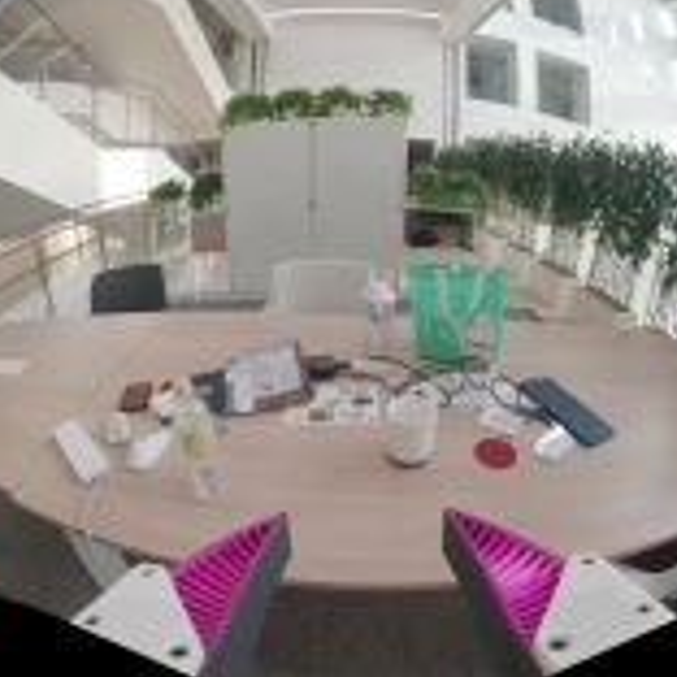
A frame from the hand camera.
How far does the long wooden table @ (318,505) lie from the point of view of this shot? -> Around 58.4 cm.
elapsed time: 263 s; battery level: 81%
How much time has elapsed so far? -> The elapsed time is 263 seconds.
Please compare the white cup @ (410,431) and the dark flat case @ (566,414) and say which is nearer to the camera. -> The white cup.
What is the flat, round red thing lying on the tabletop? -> Possibly a coaster
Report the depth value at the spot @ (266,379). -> Around 91.3 cm.
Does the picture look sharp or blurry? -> Blurry
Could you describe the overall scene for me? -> A wooden table in a bright, modern indoor space holds a clutter of everyday items, including bottles, a white cup, cables and a green bag. Two gripper fingers with magenta inner surfaces reach in from the bottom edge. Behind the table are chairs, a pale cabinet topped with plants, a row of greenery and a staircase.
